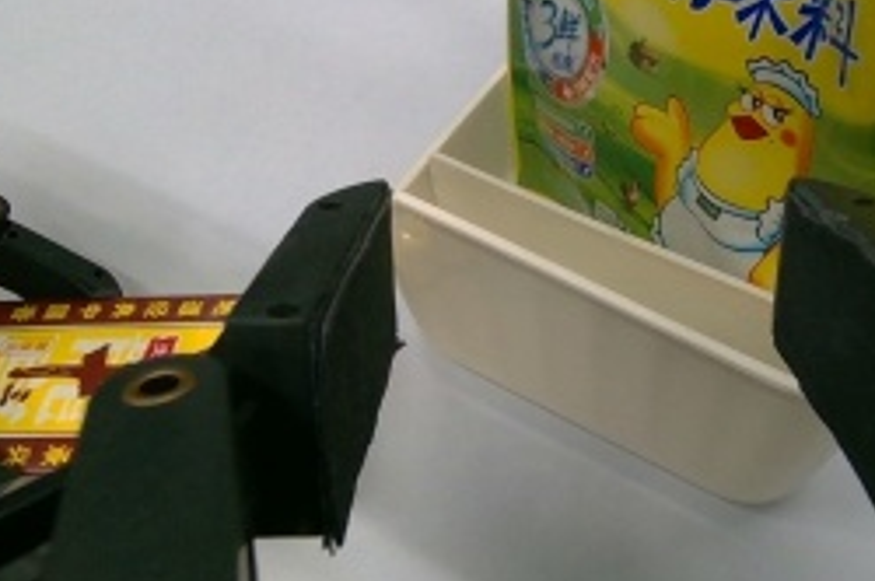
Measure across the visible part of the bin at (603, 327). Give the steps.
True size: about 13.9 cm
Edge pixels: (414, 166), (800, 485)
Size in the image = sqrt((800 - 414)^2 + (485 - 166)^2) = 501 px
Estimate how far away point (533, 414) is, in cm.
23.5
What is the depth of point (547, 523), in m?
0.214
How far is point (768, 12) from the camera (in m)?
0.158
